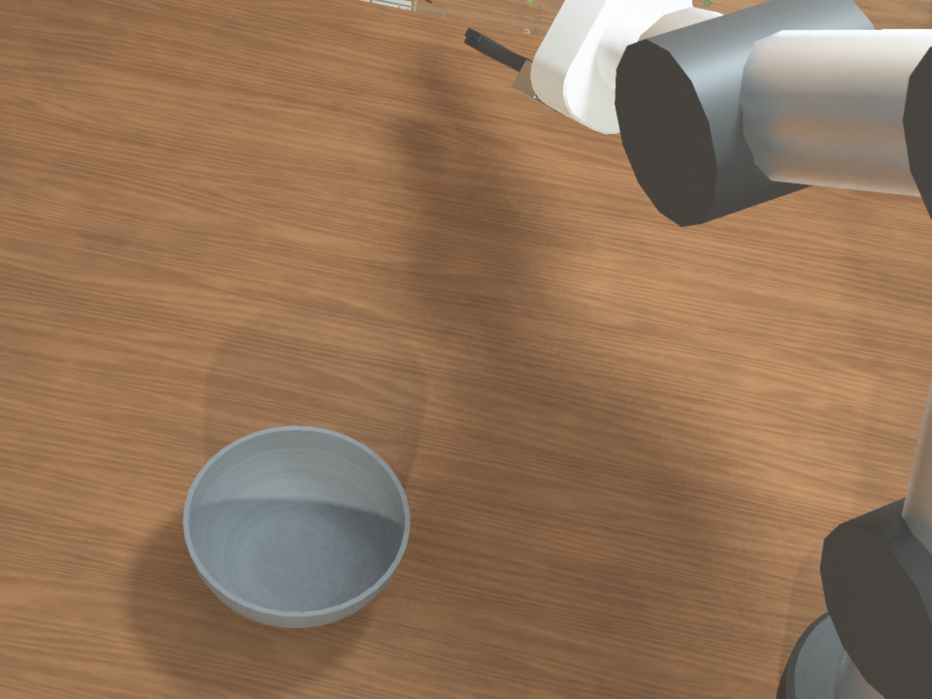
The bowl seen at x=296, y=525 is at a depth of 46.8 inches.
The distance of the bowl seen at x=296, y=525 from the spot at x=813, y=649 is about 12.0 inches.
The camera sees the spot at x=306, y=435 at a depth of 46.3 inches.
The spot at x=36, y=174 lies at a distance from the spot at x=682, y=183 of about 20.1 inches.
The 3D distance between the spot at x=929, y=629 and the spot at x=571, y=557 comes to 11.1 inches.
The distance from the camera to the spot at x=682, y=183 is 40.2 inches.
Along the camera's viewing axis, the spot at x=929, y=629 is 37.9 inches out.
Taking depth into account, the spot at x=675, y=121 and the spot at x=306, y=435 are 12.1 inches apart.
